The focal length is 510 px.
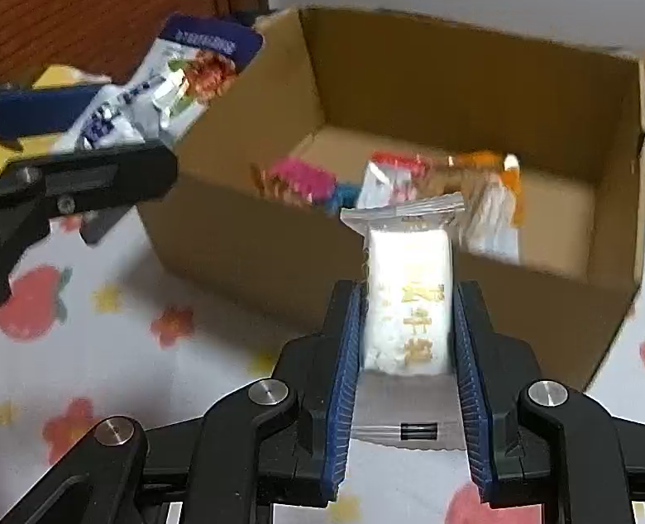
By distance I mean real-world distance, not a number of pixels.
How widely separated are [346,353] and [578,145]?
1.195 ft

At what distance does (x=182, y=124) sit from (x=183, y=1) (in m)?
1.120

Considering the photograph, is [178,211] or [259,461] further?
[178,211]

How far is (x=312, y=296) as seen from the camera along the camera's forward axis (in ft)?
0.961

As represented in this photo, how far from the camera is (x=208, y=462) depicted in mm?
71

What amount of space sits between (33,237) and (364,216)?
0.298ft

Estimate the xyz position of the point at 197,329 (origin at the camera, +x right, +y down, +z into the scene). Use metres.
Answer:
(-0.088, 0.049, 0.348)

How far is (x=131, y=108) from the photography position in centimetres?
15.6

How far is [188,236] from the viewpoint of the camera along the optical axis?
1.051 ft

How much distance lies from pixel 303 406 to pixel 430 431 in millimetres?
46

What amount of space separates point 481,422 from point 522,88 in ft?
1.186

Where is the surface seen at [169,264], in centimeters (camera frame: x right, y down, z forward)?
(-11.6, 0.5, 37.3)

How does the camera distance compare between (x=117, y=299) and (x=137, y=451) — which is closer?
(x=137, y=451)

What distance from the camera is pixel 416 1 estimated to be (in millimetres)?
1926

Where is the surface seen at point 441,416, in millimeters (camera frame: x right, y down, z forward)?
(27, 37, 114)

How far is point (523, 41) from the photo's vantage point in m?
0.342

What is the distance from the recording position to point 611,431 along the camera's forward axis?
0.222ft

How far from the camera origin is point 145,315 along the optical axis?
36.0cm

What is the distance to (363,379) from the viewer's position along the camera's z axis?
111 millimetres

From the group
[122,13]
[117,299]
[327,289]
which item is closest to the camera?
[327,289]

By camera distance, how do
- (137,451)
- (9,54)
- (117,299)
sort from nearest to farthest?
(137,451) → (117,299) → (9,54)

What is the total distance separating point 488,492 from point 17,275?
0.441 m

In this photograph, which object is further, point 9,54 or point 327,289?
point 9,54
